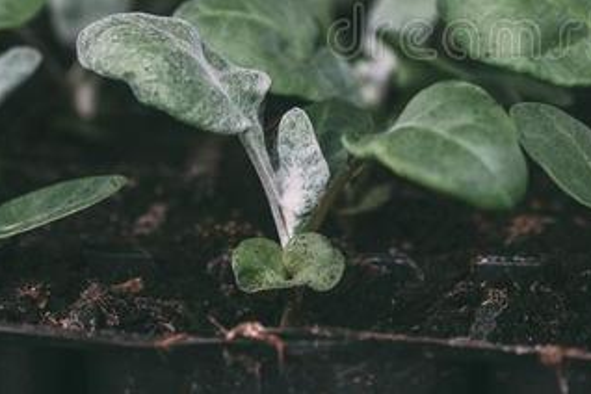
**Please report the distance between the lens and the plant stem at (264, 175). Give it in cm.**
24.3 centimeters.

**I need the length of the plant stem at (264, 175). Give it in cm.**
1.5 centimeters.

**What's the plant stem at (264, 175)'s width, in cm?**
0.2 centimeters.

